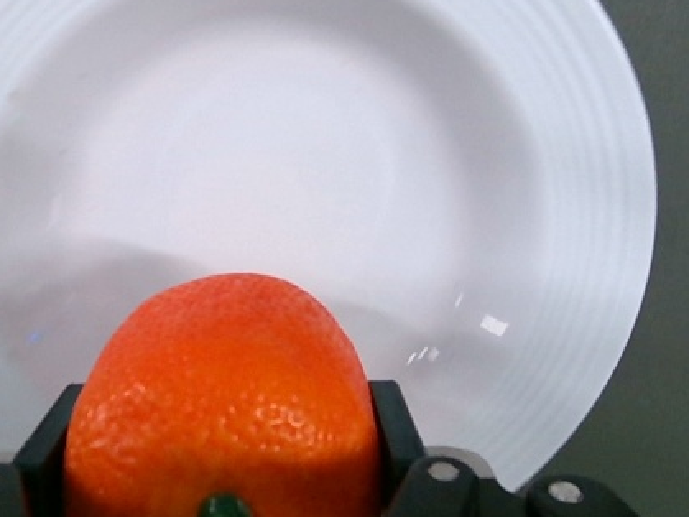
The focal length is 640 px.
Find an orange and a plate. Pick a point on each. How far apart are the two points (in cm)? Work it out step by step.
Orange: pixel (224, 445), depth ≈ 11.6 cm
Plate: pixel (275, 48), depth ≈ 18.7 cm
Difference across the image ≈ 8.9 cm
Depth difference = 18.7 − 11.6 = 7.1 cm
Total distance = √(difference across the image² + depth difference²) = √(8.9² + 7.1²) = 11.4 cm
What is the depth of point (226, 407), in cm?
11.8
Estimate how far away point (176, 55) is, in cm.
18.3
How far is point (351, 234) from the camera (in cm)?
20.3
